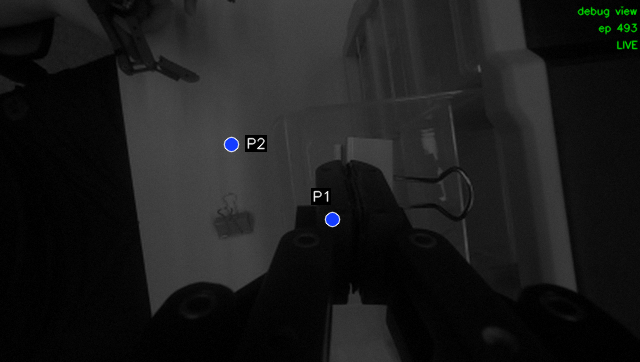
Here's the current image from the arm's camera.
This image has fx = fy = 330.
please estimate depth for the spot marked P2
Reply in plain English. It's 42.5 centimetres away.
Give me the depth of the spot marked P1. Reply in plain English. It's 8.5 centimetres away.
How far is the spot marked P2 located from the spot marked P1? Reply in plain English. 36.4 centimetres
